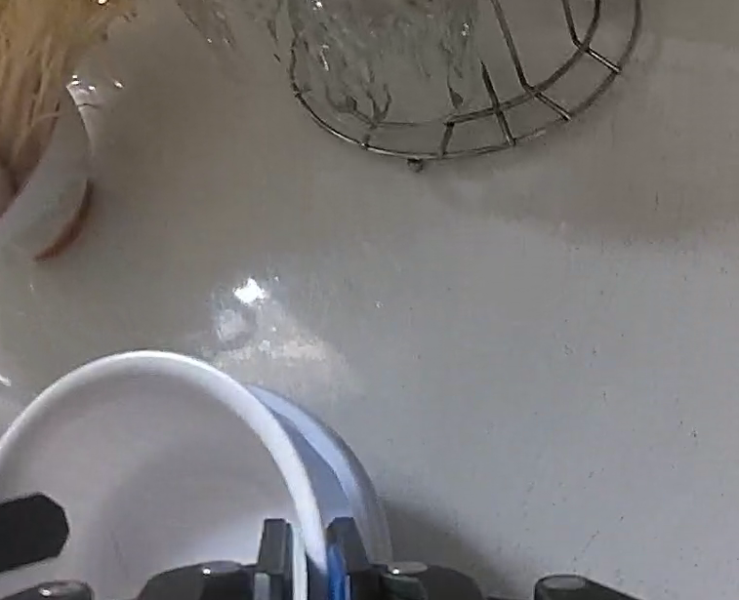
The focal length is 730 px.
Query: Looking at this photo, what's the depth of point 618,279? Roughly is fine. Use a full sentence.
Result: The distance between the lens and point 618,279 is 25 cm.
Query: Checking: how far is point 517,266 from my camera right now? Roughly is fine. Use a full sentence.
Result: Point 517,266 appears at a camera distance of 27 cm.
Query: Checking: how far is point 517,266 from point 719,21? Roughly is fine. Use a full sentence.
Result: Between point 517,266 and point 719,21, the distance is 15 cm.
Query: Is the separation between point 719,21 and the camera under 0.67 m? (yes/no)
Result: Yes.
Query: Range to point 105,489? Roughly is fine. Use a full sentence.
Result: The camera sees point 105,489 at a depth of 18 cm.
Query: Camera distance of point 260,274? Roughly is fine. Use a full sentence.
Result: The distance from the camera to point 260,274 is 30 cm.
